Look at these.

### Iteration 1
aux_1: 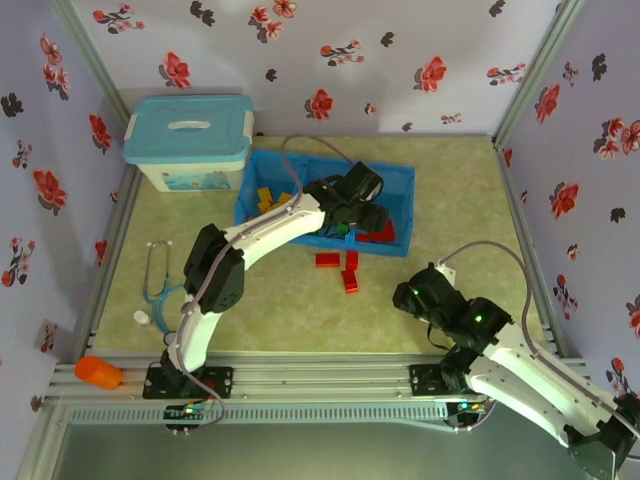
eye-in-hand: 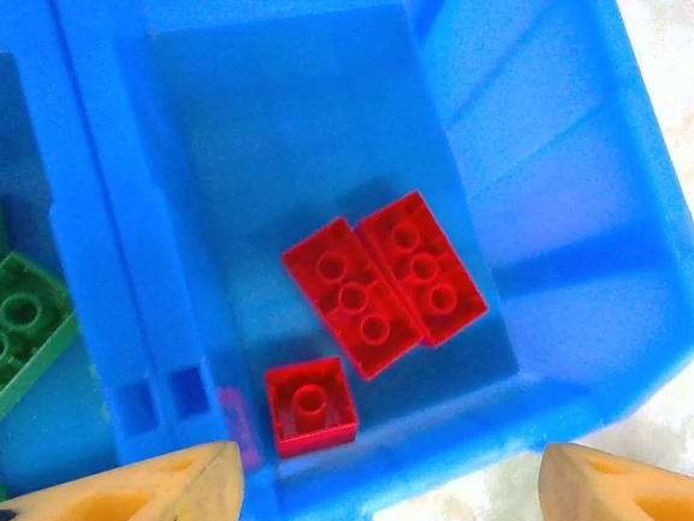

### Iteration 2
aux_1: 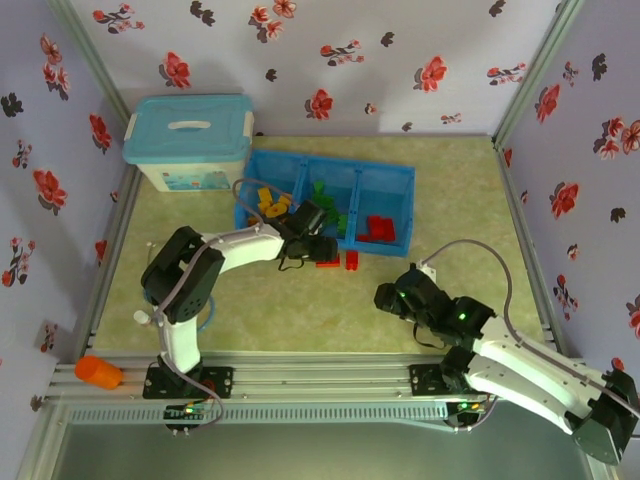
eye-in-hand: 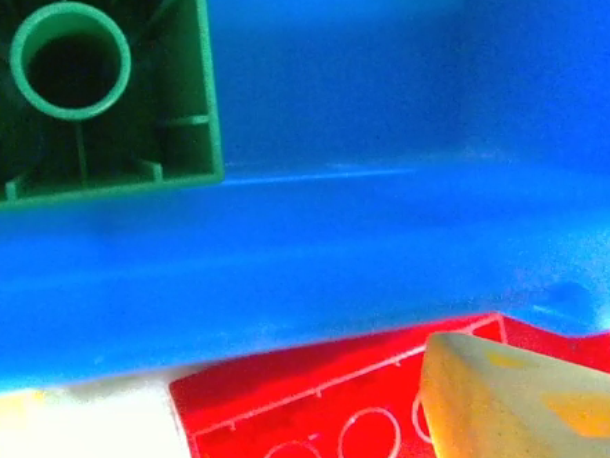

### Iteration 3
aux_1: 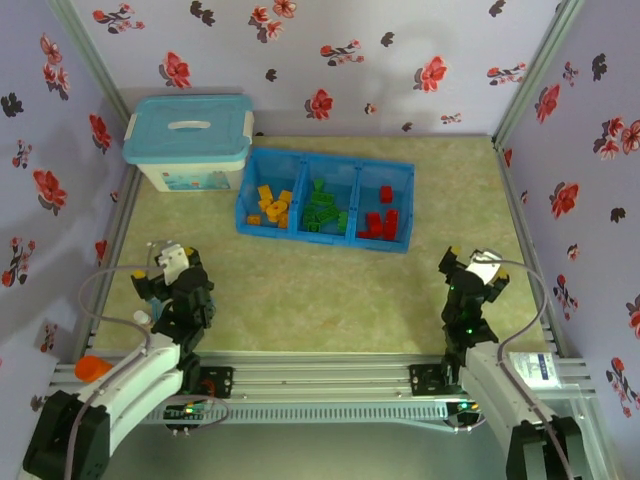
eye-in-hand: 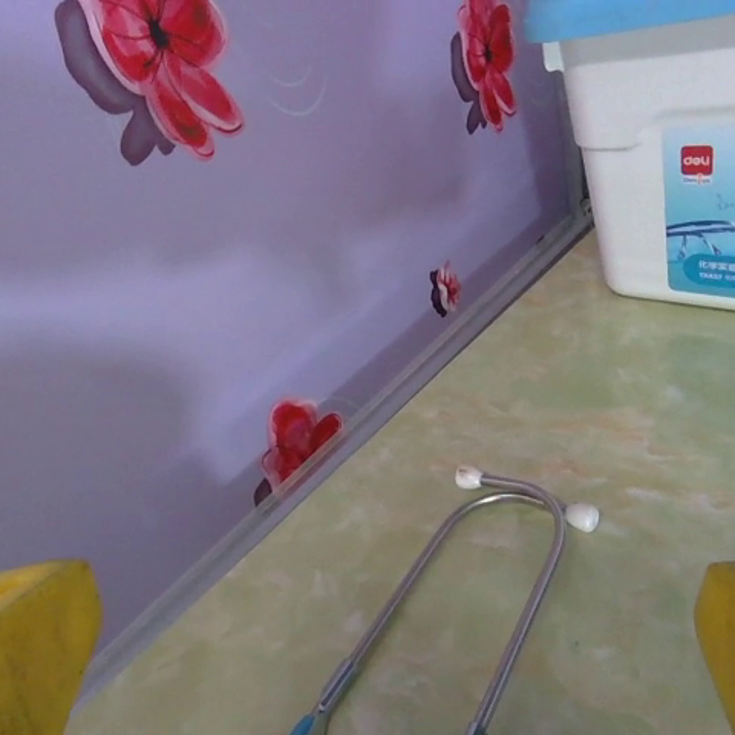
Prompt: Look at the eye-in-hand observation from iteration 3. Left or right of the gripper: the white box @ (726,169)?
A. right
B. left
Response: A

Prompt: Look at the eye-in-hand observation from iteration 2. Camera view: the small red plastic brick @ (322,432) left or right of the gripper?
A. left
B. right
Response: B

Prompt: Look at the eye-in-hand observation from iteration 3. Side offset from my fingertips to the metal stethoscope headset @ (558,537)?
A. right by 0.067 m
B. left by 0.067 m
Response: A

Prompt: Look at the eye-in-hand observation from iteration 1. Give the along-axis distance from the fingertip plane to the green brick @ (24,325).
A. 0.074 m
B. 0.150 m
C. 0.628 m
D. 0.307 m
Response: A

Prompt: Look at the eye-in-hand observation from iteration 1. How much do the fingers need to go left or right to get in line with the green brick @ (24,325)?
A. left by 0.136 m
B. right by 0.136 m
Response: A

